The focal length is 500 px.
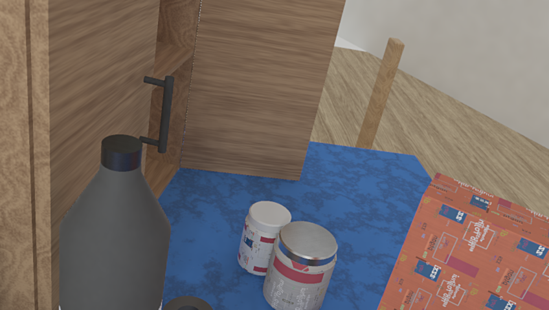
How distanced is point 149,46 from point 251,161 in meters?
0.42

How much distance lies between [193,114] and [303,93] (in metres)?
0.20

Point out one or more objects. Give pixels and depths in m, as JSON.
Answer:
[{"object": "jar", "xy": [261, 235], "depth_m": 0.702}, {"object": "bottle", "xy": [114, 237], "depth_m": 0.377}]

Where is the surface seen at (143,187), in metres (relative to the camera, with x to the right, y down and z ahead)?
(-0.102, 0.025, 0.391)

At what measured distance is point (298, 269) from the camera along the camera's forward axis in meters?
0.64

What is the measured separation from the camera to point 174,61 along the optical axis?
78.1 centimetres

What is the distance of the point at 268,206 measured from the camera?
733 mm

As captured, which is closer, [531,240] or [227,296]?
[531,240]

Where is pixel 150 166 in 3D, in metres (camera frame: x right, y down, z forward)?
(-0.230, 0.022, 0.930)

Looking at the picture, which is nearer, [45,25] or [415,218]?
[45,25]

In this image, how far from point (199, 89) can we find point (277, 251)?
0.36 metres

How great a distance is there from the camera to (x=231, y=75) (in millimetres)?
881

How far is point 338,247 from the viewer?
2.757 ft

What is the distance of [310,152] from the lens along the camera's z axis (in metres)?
1.14

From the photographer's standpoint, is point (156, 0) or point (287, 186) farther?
point (287, 186)

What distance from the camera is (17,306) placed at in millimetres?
492

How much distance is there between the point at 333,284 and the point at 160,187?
34.2 cm

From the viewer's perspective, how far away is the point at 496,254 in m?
0.43
